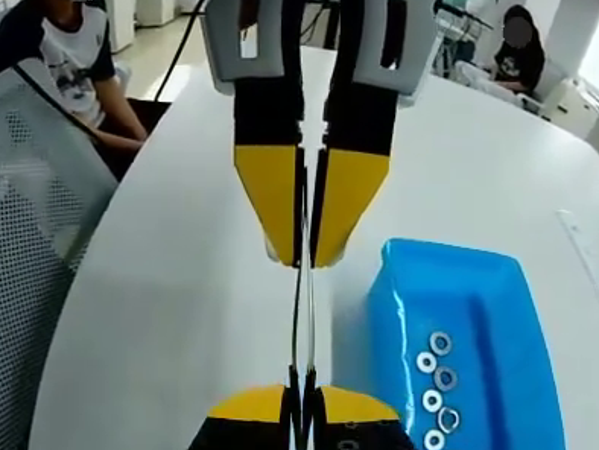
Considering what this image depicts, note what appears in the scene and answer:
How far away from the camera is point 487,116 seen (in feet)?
1.857

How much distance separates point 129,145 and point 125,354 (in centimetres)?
63.1

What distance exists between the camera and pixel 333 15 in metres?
0.822

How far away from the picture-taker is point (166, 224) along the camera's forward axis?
0.840ft

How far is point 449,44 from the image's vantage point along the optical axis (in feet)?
6.424

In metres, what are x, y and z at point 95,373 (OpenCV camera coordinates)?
(-0.135, 0.094, 0.163)

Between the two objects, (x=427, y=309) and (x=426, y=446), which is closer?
(x=426, y=446)

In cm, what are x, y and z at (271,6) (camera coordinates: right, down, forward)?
(-1.0, -7.3, 8.9)

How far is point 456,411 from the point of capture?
0.582ft

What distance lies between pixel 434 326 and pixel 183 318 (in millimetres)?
185

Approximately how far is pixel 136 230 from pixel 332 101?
8.31 inches

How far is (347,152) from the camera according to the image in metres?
0.105

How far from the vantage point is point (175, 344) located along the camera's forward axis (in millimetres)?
189

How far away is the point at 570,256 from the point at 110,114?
3.351 ft

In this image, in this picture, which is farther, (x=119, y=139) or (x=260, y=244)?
(x=119, y=139)

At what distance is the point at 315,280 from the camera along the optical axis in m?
0.241

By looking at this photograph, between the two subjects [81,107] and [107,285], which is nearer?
[107,285]

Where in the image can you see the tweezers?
(306, 318)
